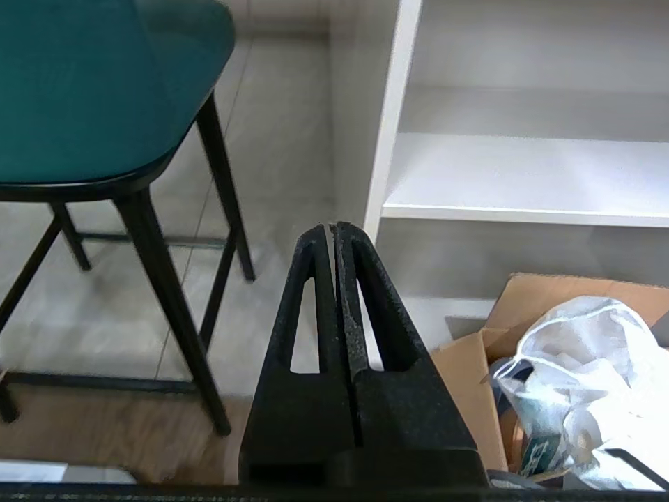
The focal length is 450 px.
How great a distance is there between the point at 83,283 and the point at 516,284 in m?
0.90

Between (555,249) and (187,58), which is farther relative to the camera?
(555,249)

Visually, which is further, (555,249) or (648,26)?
(555,249)

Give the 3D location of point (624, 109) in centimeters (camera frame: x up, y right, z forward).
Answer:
(22.3, 45.7, 74.5)

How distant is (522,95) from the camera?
764mm

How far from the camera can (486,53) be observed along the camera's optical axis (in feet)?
2.44

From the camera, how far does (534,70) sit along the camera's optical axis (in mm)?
766

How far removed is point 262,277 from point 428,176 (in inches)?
22.40

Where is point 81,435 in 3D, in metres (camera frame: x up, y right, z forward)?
(-0.326, -0.446, 0.757)

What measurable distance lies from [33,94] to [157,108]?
0.10 meters

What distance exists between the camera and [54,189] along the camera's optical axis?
1.314 ft

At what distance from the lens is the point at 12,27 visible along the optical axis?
286 mm

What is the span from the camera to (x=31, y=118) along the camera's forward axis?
340 mm

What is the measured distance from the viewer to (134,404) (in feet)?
2.64

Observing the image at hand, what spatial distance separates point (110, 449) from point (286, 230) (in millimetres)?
636

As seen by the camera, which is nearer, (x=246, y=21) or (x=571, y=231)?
(x=571, y=231)

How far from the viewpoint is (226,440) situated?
77.2 cm
